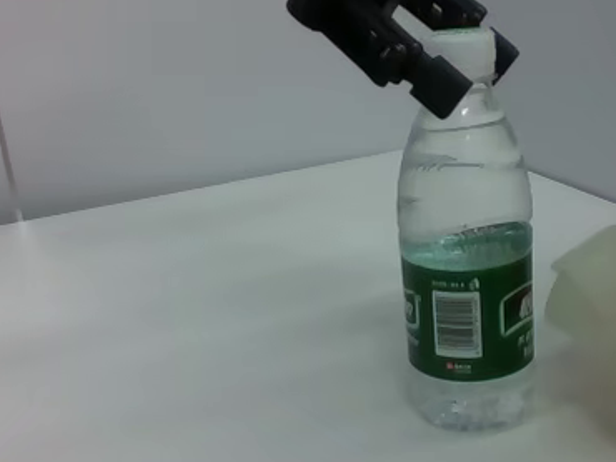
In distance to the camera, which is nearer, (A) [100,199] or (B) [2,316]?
(B) [2,316]

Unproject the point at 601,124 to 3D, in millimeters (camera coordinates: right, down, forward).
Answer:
(218, -79, 742)

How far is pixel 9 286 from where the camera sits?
2.311 feet

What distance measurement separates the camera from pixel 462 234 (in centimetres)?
42.2

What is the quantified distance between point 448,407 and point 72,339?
0.257m

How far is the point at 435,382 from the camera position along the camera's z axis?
0.447 m

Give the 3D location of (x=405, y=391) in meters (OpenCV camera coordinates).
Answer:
(0.049, 0.080, 0.499)

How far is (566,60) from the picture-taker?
0.767 m

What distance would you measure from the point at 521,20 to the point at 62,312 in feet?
1.407

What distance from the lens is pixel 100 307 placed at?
650 mm

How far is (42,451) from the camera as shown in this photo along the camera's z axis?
48.2 cm

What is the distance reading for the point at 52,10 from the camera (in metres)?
0.829

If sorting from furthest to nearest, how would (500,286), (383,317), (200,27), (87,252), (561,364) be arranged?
(200,27) > (87,252) > (383,317) > (561,364) > (500,286)

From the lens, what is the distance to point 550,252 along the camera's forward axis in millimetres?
667

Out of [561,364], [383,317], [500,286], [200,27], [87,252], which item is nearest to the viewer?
[500,286]

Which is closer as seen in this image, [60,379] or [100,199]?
[60,379]

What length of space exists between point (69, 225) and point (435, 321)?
46.2 cm

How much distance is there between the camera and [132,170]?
0.884 m

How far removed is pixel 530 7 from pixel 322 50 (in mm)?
195

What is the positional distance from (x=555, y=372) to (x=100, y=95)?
499 millimetres

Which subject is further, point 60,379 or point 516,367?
point 60,379

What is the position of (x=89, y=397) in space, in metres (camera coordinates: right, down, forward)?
(-0.113, 0.086, 0.530)

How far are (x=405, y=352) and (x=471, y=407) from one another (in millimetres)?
100
